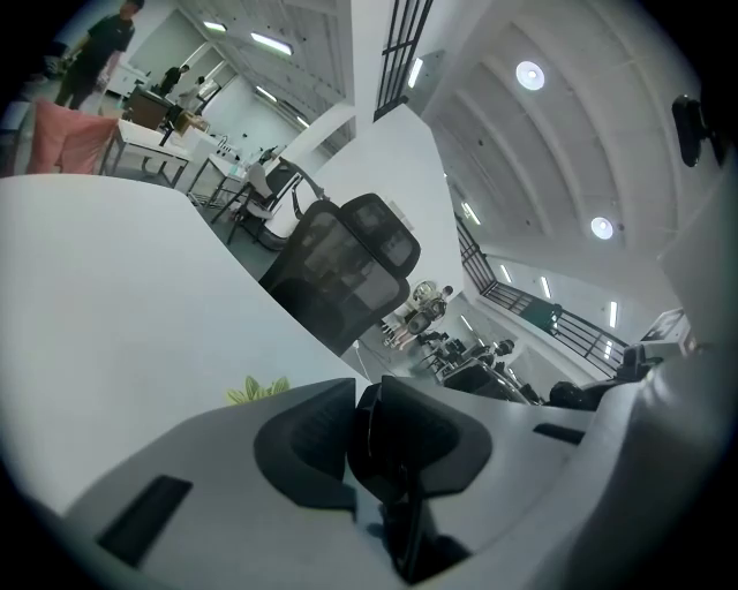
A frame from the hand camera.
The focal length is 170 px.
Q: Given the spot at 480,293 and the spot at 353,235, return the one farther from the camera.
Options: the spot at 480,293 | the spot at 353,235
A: the spot at 480,293
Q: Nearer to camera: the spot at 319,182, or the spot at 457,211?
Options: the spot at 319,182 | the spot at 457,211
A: the spot at 319,182
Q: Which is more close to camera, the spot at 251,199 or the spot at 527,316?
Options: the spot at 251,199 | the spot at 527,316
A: the spot at 251,199
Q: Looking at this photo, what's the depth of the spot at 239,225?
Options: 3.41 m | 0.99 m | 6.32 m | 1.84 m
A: 1.84 m
